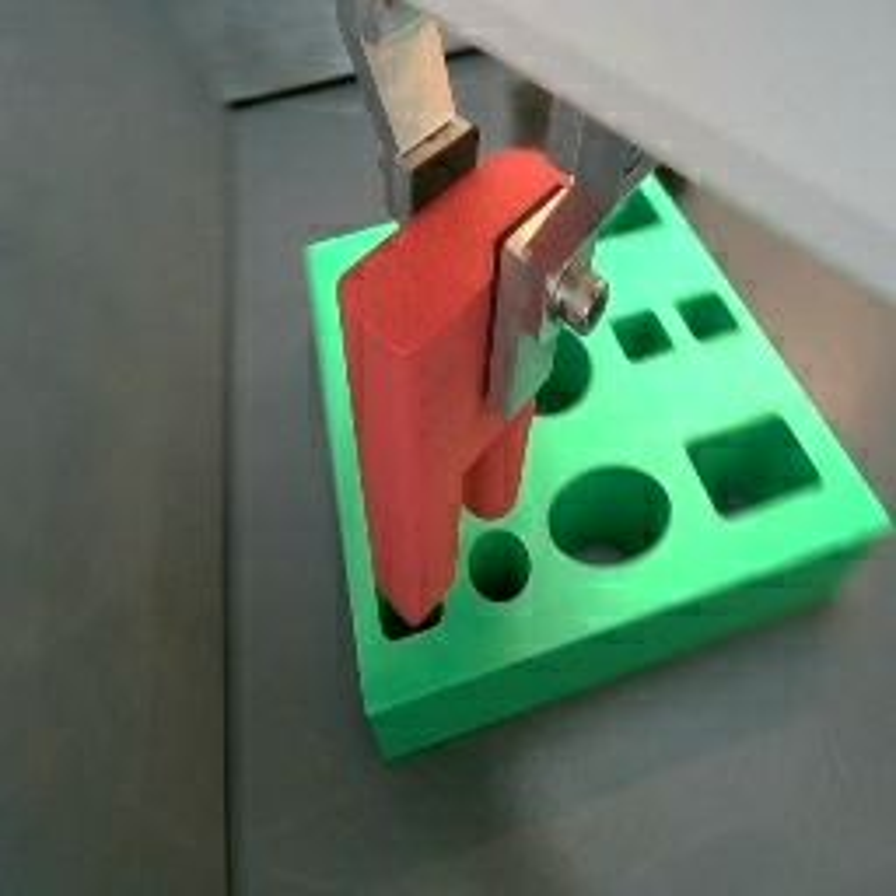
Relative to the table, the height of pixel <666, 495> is 4.8 centimeters.
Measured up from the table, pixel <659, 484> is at 4.8 centimeters.
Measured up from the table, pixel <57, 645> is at 6.3 centimeters.
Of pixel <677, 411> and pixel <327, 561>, pixel <677, 411> is higher.
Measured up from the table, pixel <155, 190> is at 4.6 centimeters.
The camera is 25.7 centimeters above the table.
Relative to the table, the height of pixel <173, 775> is 2.5 centimeters.
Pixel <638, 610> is 4.9 centimeters above the table.
